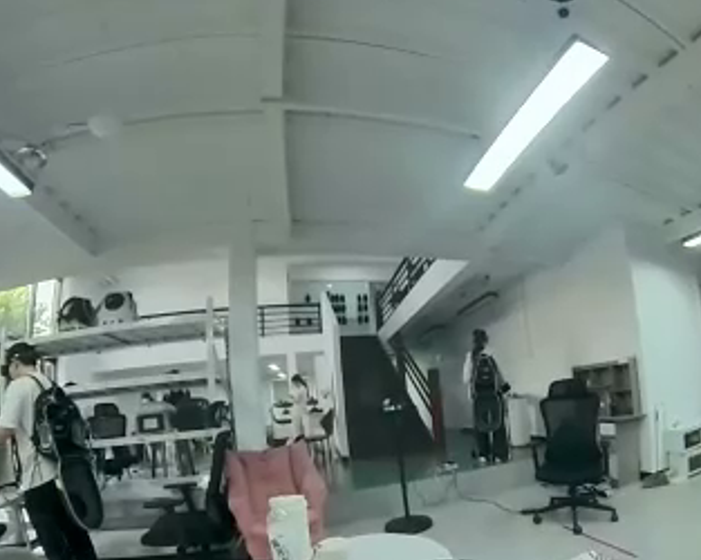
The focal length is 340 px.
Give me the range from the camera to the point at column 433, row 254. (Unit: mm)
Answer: Approximately 3611 mm.
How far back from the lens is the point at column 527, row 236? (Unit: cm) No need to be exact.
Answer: About 365 cm from the camera.
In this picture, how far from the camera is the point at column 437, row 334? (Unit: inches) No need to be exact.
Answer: Somewhere near 227 in.
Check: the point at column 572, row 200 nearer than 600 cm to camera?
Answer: Yes
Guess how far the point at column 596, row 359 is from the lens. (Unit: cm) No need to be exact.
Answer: I'd estimate 309 cm.
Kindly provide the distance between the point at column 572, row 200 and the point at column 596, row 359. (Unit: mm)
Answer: Around 1806 mm, point to point.
